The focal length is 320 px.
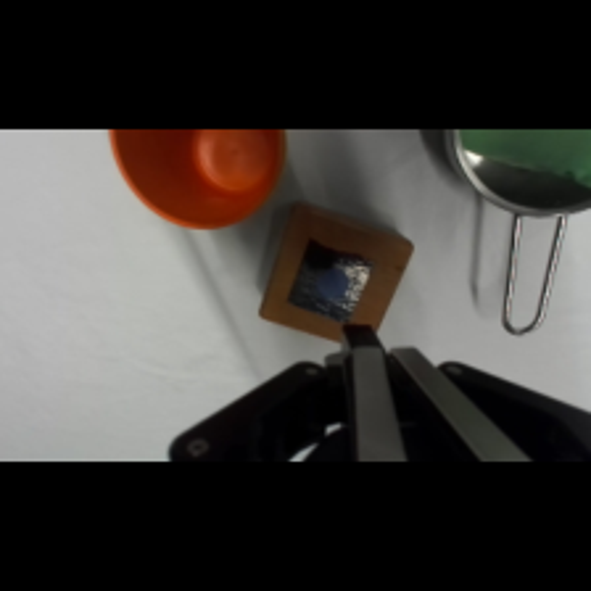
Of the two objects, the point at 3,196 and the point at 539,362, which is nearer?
the point at 3,196

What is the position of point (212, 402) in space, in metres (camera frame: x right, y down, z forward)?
(-0.083, 0.101, 0.314)

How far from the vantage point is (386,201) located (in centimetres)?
24.8

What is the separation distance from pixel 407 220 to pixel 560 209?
0.094 meters

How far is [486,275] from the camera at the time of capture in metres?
0.264

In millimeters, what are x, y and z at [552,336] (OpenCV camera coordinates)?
(225, 33, 281)

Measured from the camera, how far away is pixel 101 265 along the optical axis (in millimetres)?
271

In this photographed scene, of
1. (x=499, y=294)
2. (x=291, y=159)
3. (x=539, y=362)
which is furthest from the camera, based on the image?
(x=539, y=362)

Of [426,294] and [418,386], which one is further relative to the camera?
[426,294]

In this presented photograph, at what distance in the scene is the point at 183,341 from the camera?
29.3 centimetres

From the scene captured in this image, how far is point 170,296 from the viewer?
279 millimetres

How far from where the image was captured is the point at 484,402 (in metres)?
0.099

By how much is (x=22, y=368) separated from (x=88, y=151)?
21.8 centimetres

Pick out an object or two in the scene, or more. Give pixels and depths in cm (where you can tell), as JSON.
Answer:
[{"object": "orange cup", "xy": [201, 172], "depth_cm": 23.0}, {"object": "wire handle", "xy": [528, 283]}, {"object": "block", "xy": [333, 275], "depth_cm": 23.1}, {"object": "round metal pan", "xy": [528, 164], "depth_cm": 20.6}]

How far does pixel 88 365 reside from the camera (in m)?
0.304

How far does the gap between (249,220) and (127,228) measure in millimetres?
100

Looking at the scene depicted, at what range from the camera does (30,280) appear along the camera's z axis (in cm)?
27.8

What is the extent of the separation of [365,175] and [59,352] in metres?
0.316
